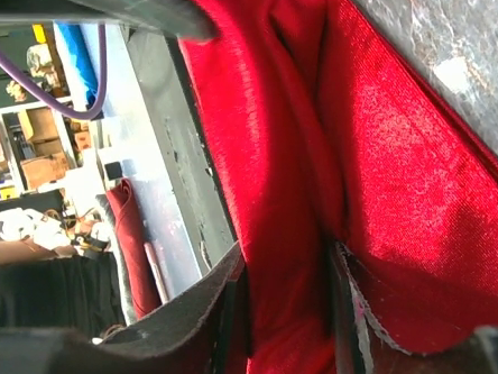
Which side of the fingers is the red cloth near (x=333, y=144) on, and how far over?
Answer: right: 0.013 m
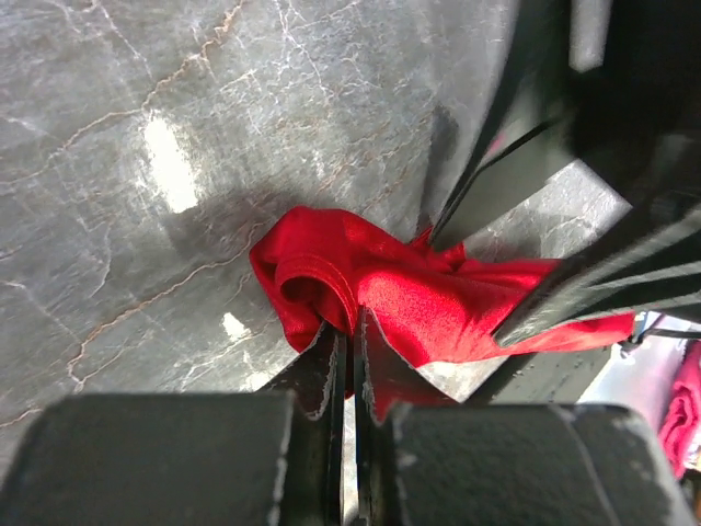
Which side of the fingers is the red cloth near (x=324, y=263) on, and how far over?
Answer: left: 0.008 m
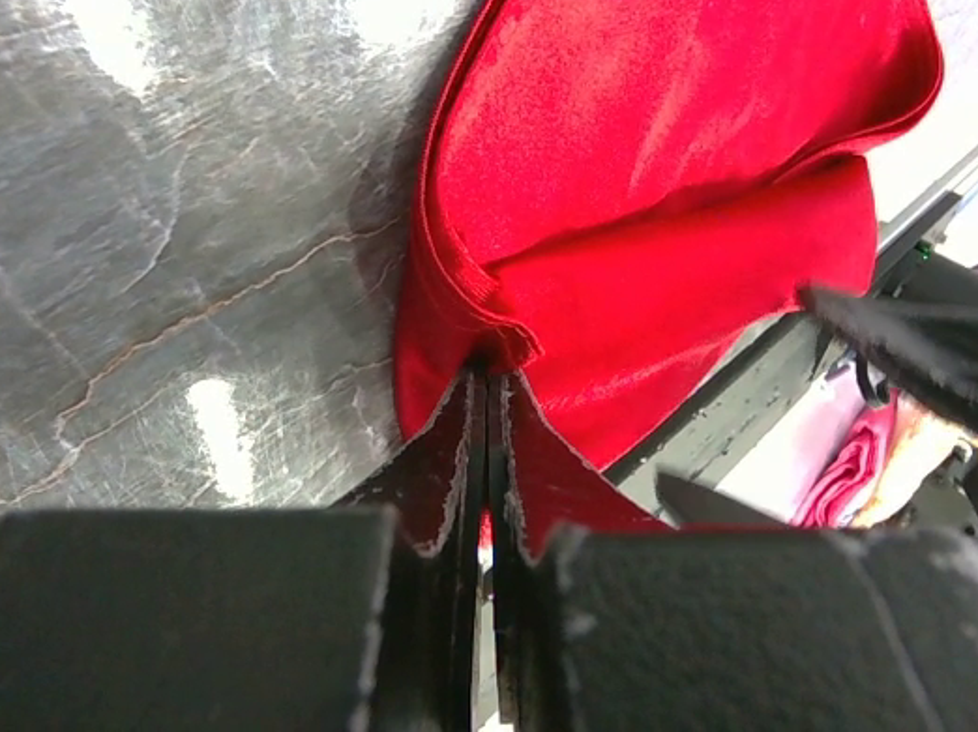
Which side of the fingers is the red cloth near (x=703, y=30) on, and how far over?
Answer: right: 0.049 m
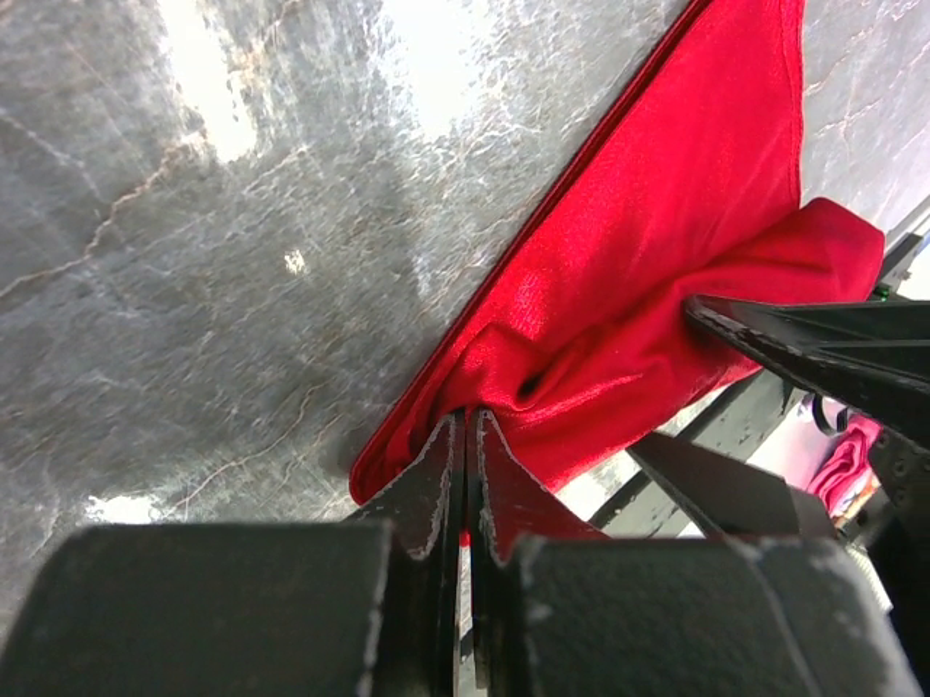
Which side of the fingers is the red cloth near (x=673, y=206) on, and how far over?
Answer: right: 0.065 m
